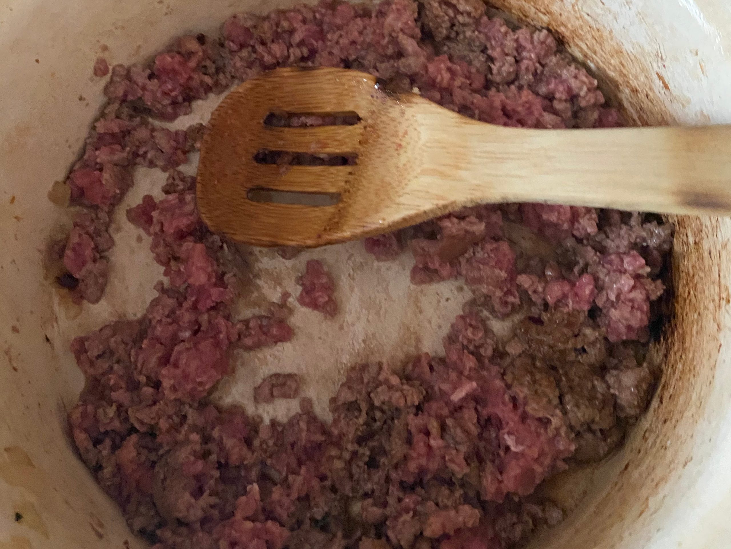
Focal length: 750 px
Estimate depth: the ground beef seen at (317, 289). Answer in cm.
27.4 centimetres
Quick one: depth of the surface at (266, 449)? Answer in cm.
26.3 centimetres
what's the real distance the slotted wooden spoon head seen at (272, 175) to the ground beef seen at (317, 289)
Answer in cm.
4.4 centimetres
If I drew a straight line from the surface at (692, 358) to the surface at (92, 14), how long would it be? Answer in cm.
22.7 centimetres
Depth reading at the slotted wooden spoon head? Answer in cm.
26.2 centimetres
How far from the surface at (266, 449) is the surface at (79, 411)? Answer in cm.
6.5 centimetres
